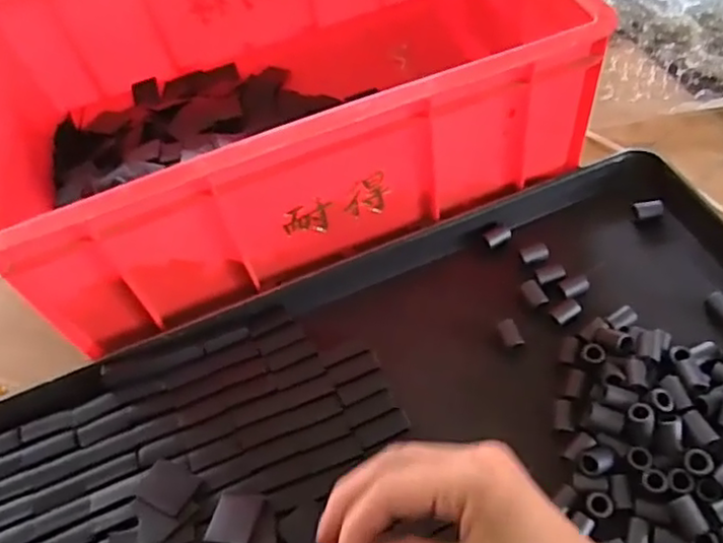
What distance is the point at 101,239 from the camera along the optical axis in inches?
15.26

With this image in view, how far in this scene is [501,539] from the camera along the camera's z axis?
10.55 inches

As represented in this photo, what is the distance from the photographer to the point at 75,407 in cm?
44.2

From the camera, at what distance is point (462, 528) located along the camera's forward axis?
283 mm

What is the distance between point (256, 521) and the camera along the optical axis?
38.2cm

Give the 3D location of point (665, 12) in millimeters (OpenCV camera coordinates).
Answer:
(259, -219, 554)

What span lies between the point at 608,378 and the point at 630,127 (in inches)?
9.27

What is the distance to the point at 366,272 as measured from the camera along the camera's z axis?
473 mm

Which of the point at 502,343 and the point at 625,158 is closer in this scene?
the point at 502,343

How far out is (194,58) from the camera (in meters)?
0.630

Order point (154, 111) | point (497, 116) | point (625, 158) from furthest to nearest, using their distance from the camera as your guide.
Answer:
point (154, 111) → point (625, 158) → point (497, 116)

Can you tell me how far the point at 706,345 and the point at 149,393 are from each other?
1.166 feet

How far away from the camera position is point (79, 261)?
39.8 centimetres

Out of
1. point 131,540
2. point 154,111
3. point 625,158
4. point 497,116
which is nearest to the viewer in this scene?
point 131,540

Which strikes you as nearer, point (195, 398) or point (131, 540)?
point (131, 540)

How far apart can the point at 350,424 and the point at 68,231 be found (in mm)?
194

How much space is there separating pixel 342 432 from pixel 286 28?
0.390 meters

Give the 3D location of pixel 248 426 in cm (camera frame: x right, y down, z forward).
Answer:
(-6.9, 9.6, 42.2)

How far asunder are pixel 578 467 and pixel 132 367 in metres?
0.283

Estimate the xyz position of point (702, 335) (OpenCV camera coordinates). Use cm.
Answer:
(22.0, 4.1, 42.0)

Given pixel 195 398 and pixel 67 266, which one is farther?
pixel 195 398

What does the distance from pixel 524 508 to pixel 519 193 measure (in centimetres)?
27.4

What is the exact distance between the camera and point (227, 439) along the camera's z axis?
418 millimetres
